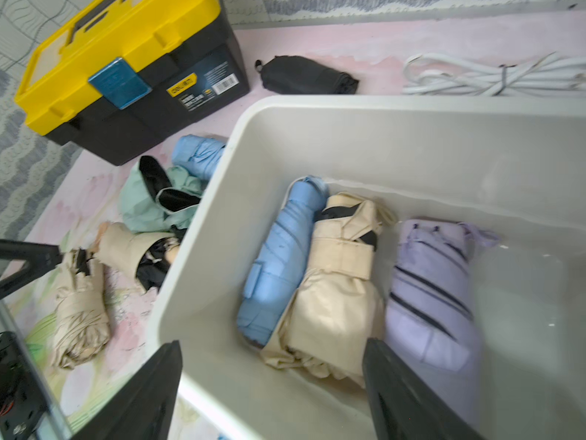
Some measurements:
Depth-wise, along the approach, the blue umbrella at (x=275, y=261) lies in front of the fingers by 13 centimeters.
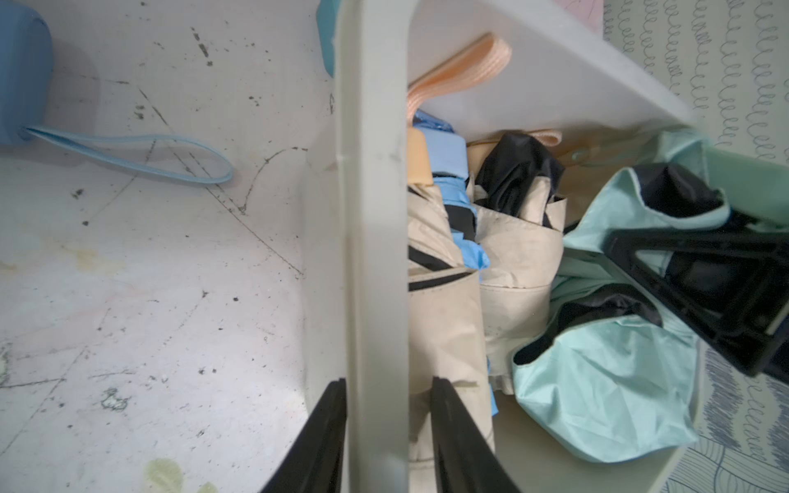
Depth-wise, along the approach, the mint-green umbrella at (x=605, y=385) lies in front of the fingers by 5 centimeters.
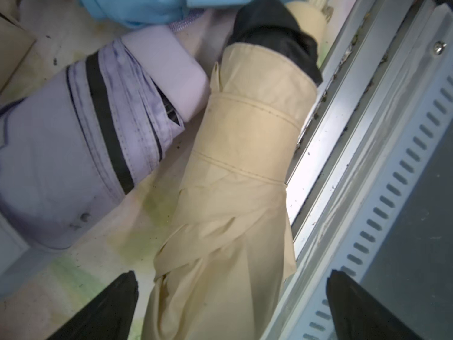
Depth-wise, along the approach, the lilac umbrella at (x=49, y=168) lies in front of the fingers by 2 centimeters.
